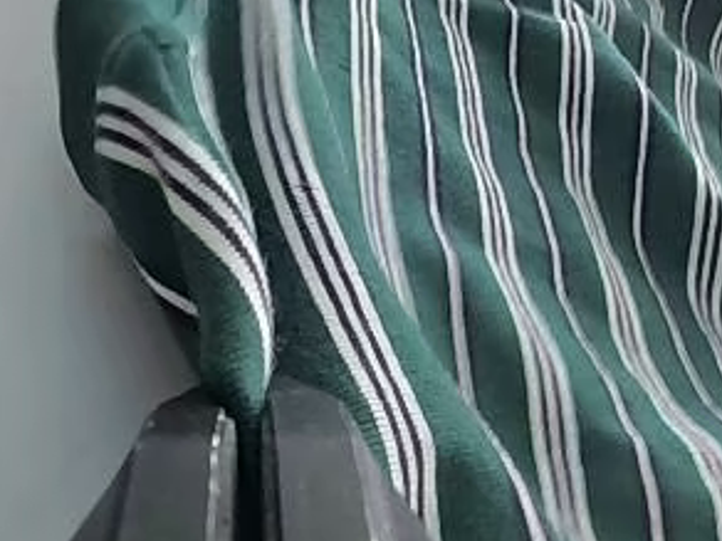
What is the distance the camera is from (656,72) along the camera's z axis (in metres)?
0.291

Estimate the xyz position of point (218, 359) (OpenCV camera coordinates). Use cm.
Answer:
(-1.8, 1.1, 9.4)

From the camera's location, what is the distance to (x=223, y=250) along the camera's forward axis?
104 mm

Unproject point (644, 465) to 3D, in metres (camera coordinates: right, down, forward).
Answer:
(0.054, 0.039, 0.154)

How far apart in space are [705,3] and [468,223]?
205 mm

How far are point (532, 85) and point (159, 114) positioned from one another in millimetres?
144

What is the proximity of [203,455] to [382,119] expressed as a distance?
0.126m

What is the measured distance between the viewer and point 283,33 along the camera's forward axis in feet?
0.509

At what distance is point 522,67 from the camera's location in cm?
23.4

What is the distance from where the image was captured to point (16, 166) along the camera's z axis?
0.128 meters

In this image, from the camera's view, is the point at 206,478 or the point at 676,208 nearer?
the point at 206,478

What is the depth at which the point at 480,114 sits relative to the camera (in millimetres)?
214

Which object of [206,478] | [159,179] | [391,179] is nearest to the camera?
[206,478]

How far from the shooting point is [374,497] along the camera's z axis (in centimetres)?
6.7

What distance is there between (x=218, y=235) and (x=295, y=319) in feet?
0.065

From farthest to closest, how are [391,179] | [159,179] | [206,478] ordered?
[391,179] > [159,179] > [206,478]

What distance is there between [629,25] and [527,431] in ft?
0.637

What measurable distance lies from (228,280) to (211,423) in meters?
0.025

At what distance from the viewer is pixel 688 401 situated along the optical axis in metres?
0.182

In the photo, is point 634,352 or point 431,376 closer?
point 431,376

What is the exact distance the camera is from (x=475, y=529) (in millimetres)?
119

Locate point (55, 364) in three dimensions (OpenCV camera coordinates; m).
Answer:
(-0.047, 0.014, 0.109)

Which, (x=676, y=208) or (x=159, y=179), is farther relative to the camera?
(x=676, y=208)
